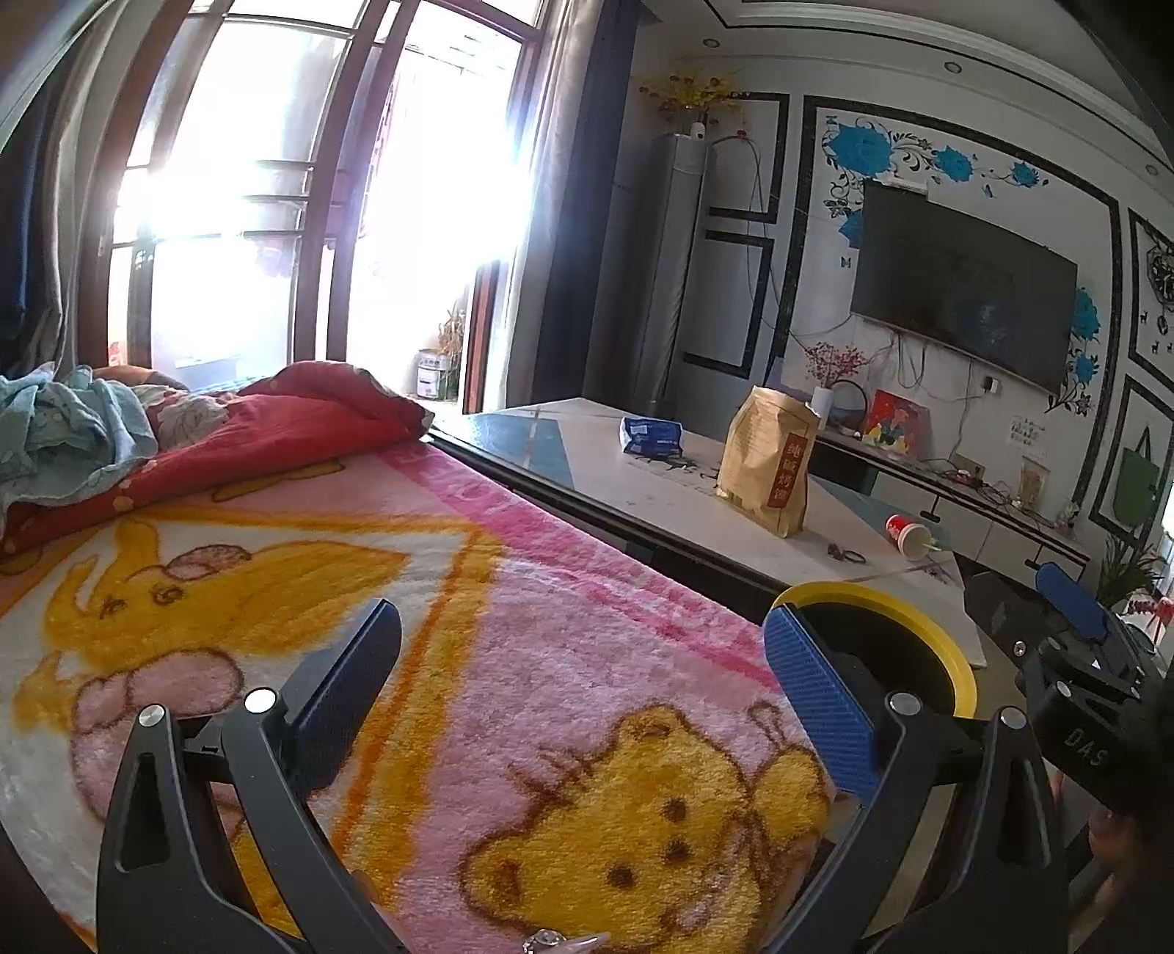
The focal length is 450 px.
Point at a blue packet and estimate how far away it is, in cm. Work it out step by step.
Pixel: (651, 435)
Edge pixels: (618, 436), (682, 441)
Apparent span = √((682 - 618)² + (441 - 436)²) = 64 px
Actual span ≈ 16.4 cm
Depth = focal length × actual span / apparent span = 450 × 16.4 / 64 = 115.3 cm
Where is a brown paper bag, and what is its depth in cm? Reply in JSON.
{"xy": [767, 467], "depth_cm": 79.5}
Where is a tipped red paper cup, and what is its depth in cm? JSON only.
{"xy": [910, 534], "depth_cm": 77.1}
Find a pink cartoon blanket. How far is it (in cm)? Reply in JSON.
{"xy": [441, 661], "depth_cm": 24.7}
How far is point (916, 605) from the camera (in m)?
0.61
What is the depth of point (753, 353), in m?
2.28
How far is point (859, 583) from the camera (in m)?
0.67
